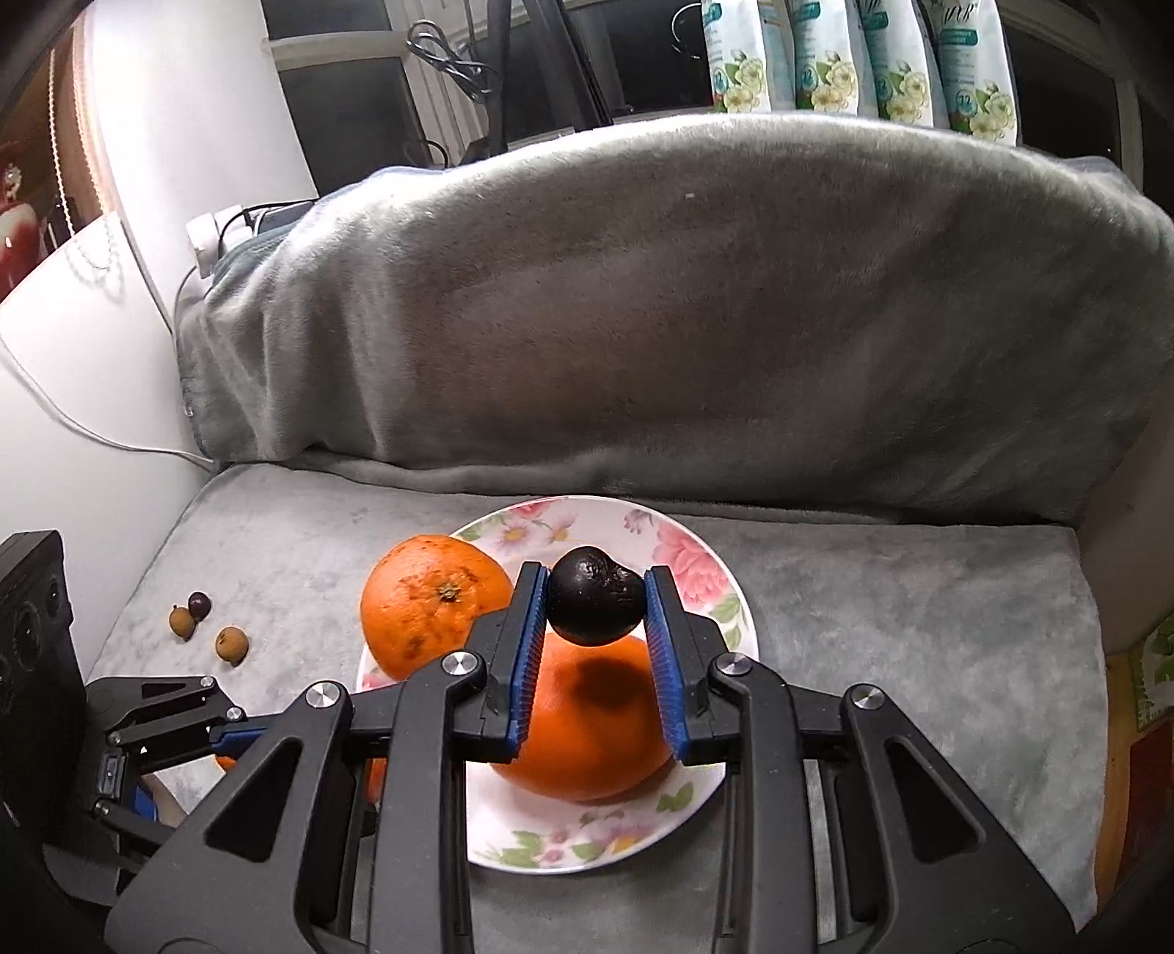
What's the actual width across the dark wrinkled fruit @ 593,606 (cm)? 2.7cm
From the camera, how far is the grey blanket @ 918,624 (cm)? 15.9cm
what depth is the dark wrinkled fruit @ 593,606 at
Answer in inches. 4.3in
